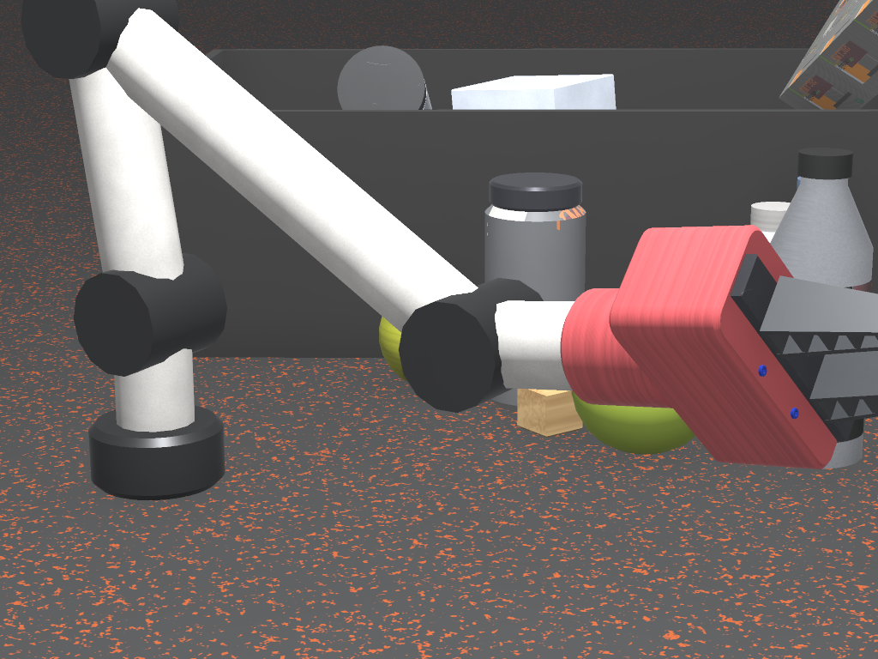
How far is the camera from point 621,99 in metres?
1.616

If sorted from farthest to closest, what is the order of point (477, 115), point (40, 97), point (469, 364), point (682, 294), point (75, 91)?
1. point (40, 97)
2. point (477, 115)
3. point (75, 91)
4. point (469, 364)
5. point (682, 294)

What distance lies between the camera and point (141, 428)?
1001 millimetres

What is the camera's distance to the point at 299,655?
2.643 ft

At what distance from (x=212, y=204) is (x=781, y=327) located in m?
0.562

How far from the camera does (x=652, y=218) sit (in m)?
1.245

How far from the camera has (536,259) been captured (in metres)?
1.119

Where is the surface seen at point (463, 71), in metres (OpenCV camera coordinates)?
(0.021, -0.224, 1.615)

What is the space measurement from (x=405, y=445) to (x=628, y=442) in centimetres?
13.3

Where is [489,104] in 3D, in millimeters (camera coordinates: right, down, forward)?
(38, -170, 1401)

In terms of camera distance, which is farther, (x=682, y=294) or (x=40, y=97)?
(x=40, y=97)

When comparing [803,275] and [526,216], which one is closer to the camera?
[803,275]

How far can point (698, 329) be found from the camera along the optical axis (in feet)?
2.559

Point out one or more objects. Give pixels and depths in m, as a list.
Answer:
- cube (547, 412): 1.095 m

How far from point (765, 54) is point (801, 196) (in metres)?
0.604

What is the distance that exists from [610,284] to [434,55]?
0.428 meters

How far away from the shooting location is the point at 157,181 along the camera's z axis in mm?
982

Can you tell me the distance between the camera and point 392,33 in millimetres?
3523
